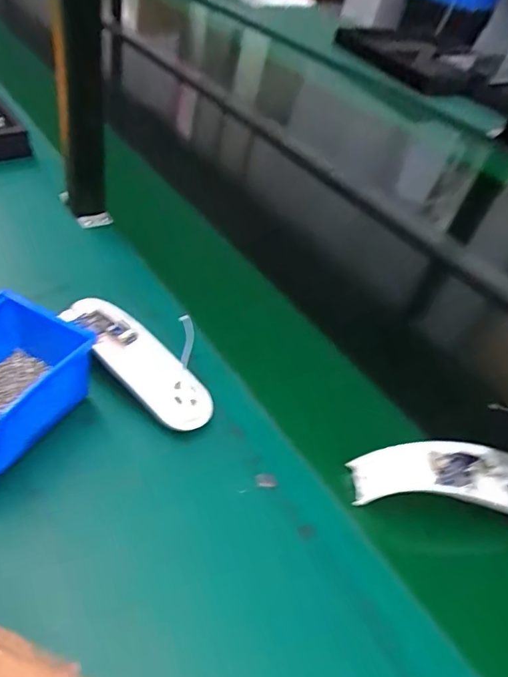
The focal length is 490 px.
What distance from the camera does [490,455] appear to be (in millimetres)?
444

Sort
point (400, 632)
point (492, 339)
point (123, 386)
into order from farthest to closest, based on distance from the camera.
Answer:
point (492, 339), point (123, 386), point (400, 632)

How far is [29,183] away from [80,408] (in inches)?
17.23

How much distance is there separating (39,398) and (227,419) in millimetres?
174

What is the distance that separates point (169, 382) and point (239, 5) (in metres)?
1.79

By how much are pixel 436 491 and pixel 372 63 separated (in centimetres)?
139.5

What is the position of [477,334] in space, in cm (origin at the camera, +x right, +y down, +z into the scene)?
(87.8, 4.3, 232.1)

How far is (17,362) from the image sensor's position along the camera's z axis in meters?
0.44

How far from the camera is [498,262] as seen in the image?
2.02 metres

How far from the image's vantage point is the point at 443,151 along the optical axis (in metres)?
1.82

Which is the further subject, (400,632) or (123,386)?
(123,386)

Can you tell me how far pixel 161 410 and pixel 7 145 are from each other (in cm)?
56.1

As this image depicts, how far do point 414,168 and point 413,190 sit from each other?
71 millimetres

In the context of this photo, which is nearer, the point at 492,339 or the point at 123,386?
the point at 123,386

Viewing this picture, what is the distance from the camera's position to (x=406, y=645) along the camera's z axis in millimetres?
323

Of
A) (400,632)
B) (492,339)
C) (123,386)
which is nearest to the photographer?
(400,632)

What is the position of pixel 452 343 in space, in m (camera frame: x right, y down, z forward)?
(0.777, 0.076, 2.297)

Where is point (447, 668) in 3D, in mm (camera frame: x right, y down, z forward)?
(124, 219, 312)

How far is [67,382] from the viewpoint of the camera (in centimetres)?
39.0

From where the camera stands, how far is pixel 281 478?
1.377 ft

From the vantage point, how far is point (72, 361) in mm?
385

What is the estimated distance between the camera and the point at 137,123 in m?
1.25

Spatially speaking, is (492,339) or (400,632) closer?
(400,632)
